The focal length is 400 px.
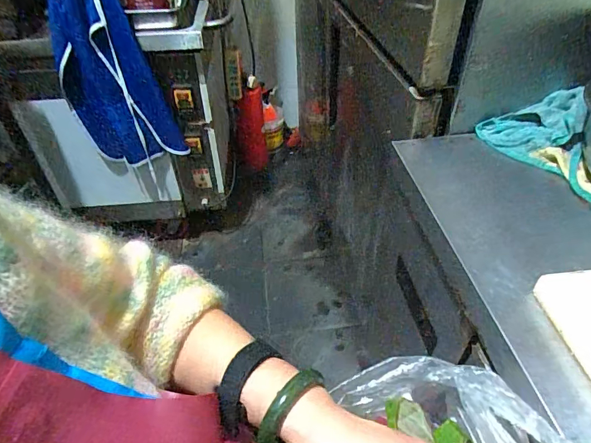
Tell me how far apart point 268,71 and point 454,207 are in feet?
4.618

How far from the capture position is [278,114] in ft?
6.294

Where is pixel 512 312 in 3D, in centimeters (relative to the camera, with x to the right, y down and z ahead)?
(20.5, 8.6, 38.1)

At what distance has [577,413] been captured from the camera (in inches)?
12.25

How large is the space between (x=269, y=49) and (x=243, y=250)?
81.2 cm

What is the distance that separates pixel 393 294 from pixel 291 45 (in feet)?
3.326

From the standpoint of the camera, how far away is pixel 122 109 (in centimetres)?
112.5

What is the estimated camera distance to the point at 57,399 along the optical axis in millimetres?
212

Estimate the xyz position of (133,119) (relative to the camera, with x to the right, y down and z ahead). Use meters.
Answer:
(-0.460, -0.288, 1.147)

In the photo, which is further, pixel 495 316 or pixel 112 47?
pixel 112 47

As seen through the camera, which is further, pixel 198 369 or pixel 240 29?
pixel 240 29

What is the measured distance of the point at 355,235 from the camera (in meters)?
1.224

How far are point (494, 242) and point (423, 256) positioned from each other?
0.723 meters

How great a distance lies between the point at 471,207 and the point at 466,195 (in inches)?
0.80

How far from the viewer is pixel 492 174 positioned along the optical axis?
531 millimetres

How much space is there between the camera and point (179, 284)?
0.378m

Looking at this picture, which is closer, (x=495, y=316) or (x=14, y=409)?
(x=14, y=409)

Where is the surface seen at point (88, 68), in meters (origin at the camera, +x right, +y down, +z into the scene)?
(-0.537, -0.399, 1.050)

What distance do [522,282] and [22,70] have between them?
118.8 cm

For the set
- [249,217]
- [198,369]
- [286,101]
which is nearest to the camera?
[198,369]

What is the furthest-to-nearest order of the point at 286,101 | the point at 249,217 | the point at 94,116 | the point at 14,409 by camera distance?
the point at 286,101, the point at 249,217, the point at 94,116, the point at 14,409

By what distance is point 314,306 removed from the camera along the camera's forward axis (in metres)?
1.318

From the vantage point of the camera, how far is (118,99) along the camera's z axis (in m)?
1.110
